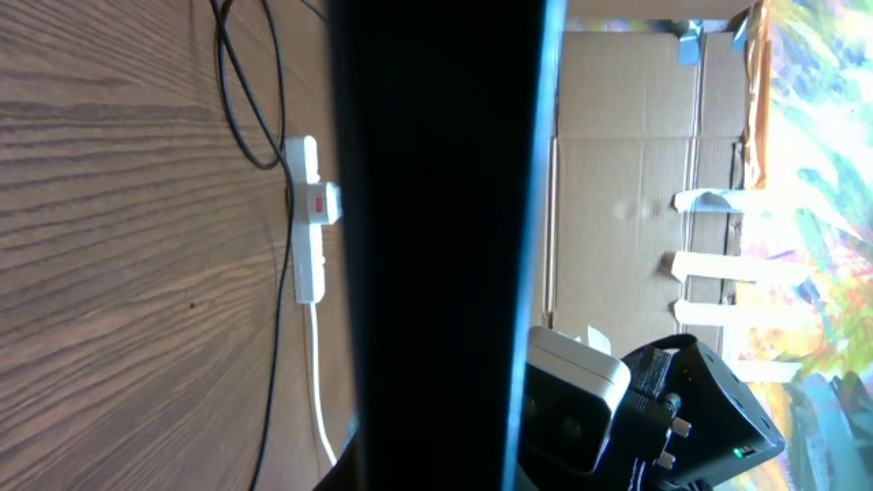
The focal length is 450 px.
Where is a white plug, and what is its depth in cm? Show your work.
Location: (317, 195)
Edge pixels: (311, 136), (320, 298)
Span in pixels = √((320 - 311)² + (298 - 136)²) = 162 px
Actual span ≈ 20.2 cm
Distance from the camera = focal length × actual span / span in pixels = 450 × 20.2 / 162 = 56.1 cm
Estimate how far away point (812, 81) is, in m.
0.935
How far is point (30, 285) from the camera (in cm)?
18.0
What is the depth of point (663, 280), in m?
1.001
